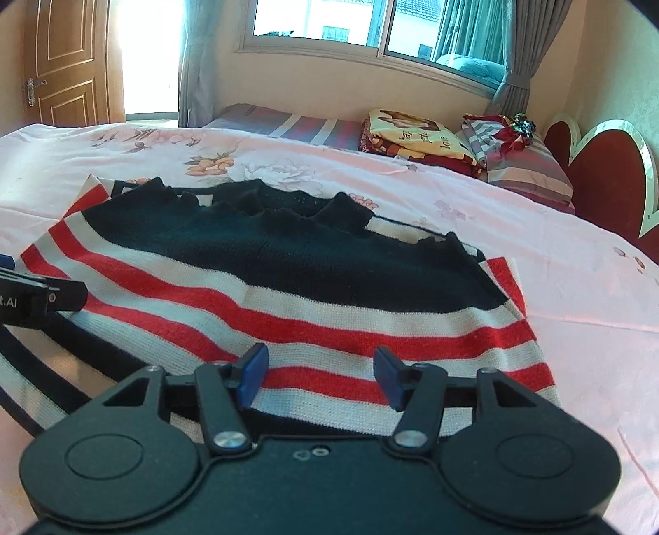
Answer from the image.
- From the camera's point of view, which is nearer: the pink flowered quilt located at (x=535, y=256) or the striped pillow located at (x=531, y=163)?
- The pink flowered quilt.
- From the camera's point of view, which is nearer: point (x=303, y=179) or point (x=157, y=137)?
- Point (x=303, y=179).
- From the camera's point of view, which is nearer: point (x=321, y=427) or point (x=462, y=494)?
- Point (x=462, y=494).
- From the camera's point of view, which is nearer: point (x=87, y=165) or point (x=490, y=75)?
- Point (x=87, y=165).
